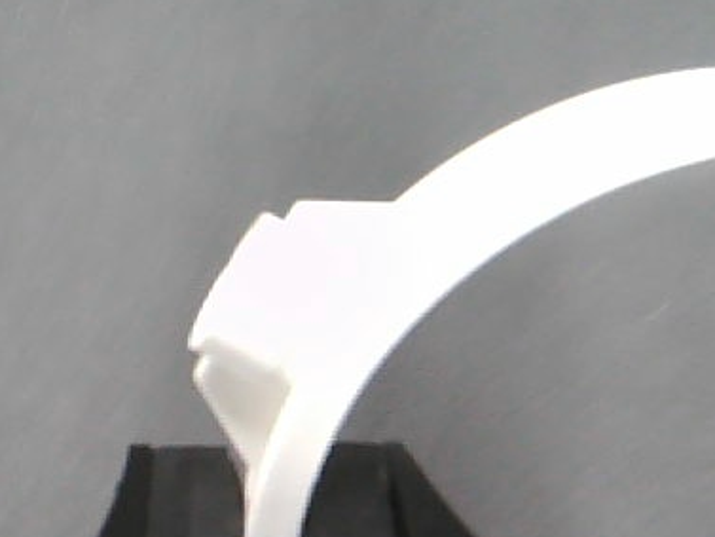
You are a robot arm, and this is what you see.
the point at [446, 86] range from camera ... 400 millimetres
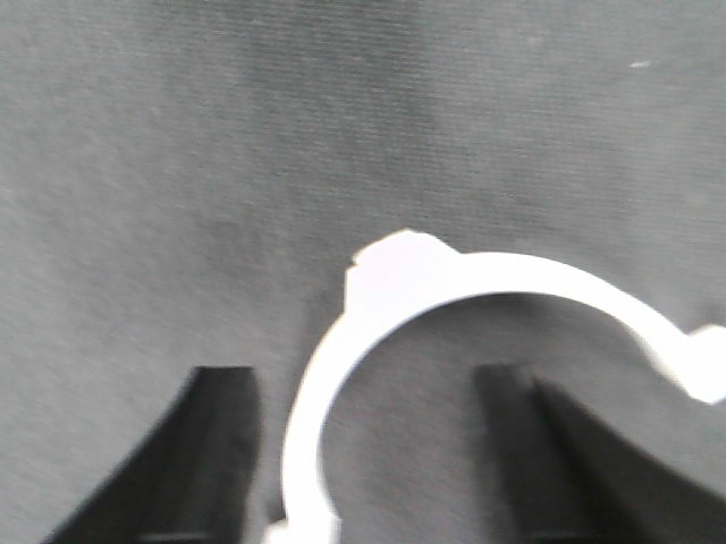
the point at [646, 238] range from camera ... 153 millimetres
